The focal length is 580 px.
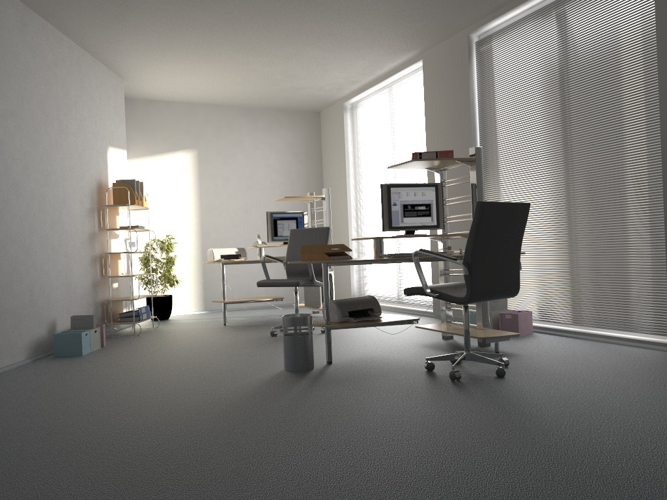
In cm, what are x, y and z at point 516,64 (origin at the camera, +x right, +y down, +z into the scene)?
(169, -172, 533)

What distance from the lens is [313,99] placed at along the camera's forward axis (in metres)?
8.34

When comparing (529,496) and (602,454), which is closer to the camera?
(529,496)

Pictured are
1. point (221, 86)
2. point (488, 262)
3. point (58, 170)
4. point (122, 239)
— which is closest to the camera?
point (488, 262)

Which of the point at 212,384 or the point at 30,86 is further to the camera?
the point at 30,86

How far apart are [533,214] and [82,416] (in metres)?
4.00

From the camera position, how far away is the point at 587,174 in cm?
467

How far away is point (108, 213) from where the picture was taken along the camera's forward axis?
626 centimetres

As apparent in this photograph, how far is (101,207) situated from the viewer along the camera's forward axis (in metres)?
6.26

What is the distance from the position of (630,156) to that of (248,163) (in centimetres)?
552

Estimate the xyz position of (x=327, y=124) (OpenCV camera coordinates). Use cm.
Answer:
(-8, -192, 884)

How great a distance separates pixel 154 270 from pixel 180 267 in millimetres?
734

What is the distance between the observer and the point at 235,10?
518 cm

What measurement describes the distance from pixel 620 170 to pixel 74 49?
5159mm

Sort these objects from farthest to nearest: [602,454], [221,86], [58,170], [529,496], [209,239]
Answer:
[209,239] → [221,86] → [58,170] → [602,454] → [529,496]

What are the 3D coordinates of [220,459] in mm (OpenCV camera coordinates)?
(-442, 821, 2258)

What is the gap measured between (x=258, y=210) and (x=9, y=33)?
439 centimetres

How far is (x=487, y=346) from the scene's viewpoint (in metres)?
4.51

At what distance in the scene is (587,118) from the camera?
4650 mm

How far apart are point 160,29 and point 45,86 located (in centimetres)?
118

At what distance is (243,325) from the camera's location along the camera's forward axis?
6554 mm

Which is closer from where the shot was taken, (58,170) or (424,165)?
(424,165)

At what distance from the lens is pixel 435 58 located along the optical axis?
633 cm
